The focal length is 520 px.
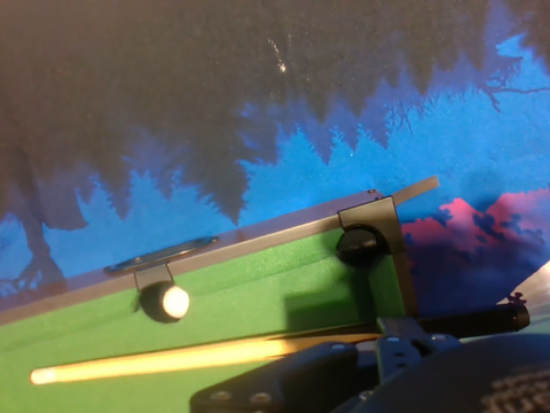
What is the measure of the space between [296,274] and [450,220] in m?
0.142

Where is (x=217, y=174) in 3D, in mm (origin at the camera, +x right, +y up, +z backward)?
(-46, 25, -420)

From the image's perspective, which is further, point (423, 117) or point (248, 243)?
point (423, 117)

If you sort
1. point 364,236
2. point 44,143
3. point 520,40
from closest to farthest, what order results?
point 364,236
point 520,40
point 44,143

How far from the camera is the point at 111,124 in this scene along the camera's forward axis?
0.418 m

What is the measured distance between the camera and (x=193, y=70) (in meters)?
0.410

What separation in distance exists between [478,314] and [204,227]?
219mm

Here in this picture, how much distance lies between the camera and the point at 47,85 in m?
0.416

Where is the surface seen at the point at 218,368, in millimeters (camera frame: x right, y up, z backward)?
(-41, -117, -378)

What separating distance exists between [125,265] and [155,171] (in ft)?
0.253

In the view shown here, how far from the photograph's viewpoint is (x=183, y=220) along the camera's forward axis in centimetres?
42.7

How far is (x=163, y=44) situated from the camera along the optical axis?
408mm

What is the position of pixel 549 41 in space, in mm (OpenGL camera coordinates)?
(215, 129, -395)

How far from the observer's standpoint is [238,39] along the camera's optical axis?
1.331 feet

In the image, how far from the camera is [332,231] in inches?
13.92

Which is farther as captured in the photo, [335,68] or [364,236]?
[335,68]

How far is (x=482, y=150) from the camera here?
16.11 inches

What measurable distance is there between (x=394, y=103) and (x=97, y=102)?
0.764 feet

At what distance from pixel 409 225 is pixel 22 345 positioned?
0.306 meters

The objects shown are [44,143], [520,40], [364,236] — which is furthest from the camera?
[44,143]

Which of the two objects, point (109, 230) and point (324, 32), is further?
point (109, 230)

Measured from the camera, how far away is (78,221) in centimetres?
43.0

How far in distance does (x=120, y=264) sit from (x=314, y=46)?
0.753 feet
